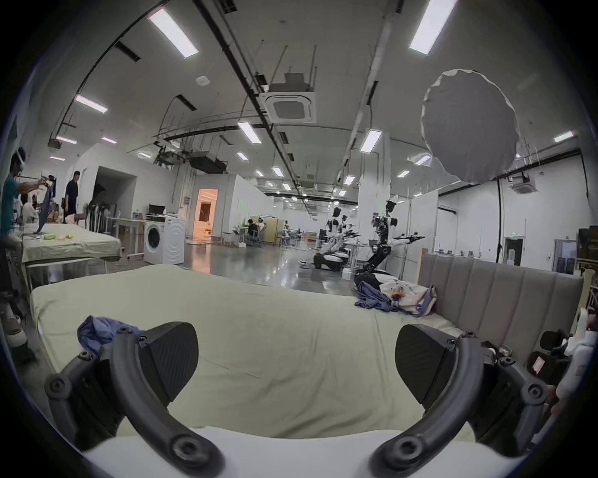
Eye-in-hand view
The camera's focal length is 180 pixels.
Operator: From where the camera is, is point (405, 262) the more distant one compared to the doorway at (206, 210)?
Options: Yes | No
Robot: No
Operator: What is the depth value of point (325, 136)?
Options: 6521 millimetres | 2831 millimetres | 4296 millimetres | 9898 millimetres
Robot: 6521 millimetres
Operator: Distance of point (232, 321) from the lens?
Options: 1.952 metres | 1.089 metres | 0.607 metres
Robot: 0.607 metres
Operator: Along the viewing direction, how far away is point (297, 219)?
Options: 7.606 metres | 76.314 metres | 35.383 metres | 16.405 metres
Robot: 7.606 metres
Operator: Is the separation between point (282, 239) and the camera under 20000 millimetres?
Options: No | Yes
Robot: Yes
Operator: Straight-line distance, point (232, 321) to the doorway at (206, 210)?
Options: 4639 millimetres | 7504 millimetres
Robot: 7504 millimetres
